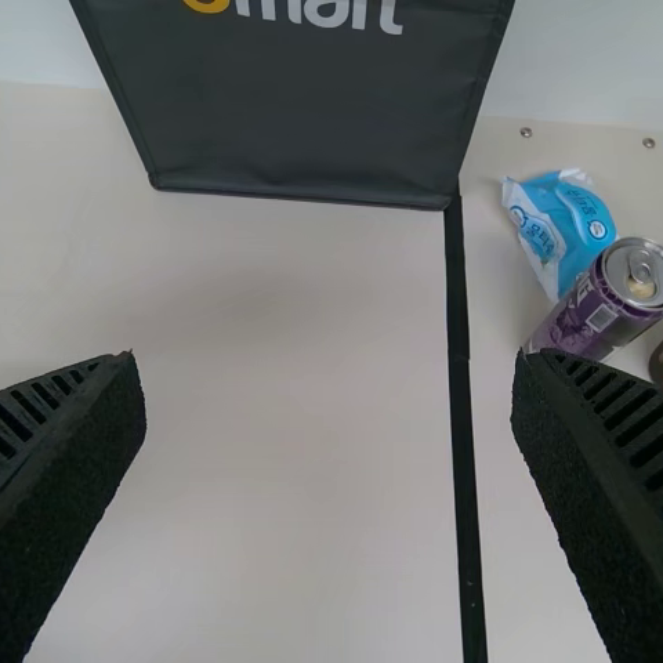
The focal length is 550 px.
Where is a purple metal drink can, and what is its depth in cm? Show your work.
Pixel: (631, 286)
Edges: (576, 280), (633, 338)
Span in pixels = sqrt((633 - 576)^2 + (338 - 280)^2) = 81 px
True span: about 5.3 cm
Depth = focal length * true span / span in pixels = 550 * 5.3 / 81 = 36.0 cm
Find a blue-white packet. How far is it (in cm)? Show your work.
Pixel: (564, 221)
Edges: (522, 244), (602, 203)
Span in pixels = sqrt((602 - 522)^2 + (244 - 203)^2) = 90 px
True span: about 7.8 cm
Depth = focal length * true span / span in pixels = 550 * 7.8 / 90 = 47.7 cm
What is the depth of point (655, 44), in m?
0.514
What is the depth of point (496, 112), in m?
0.595
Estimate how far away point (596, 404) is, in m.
0.093
